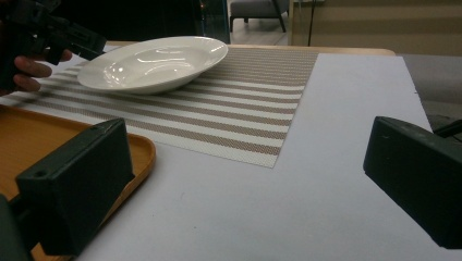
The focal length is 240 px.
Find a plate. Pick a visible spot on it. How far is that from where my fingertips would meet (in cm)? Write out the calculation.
Where the fingertips would meet: at (249, 144), depth ≈ 11.2 cm
Plate: at (155, 61), depth ≈ 40.7 cm
Forward = object depth - fingertip depth = 40.7 - 11.2 = 29.5 cm
Right of the fingertips ≈ -13.9 cm
Down from the fingertips ≈ -12.5 cm
Distance = sqrt(forward^2 + right^2 + down^2) = sqrt(29.5^2 + (-13.9)^2 + (-12.5)^2) = 34.9 cm
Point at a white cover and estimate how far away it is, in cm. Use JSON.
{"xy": [305, 200], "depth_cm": 16.4}
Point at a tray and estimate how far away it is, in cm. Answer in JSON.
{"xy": [34, 143], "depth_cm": 24.9}
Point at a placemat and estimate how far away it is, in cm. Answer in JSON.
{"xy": [245, 103], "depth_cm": 28.3}
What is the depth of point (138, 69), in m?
0.39
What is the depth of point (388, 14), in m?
1.22
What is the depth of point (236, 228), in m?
0.15
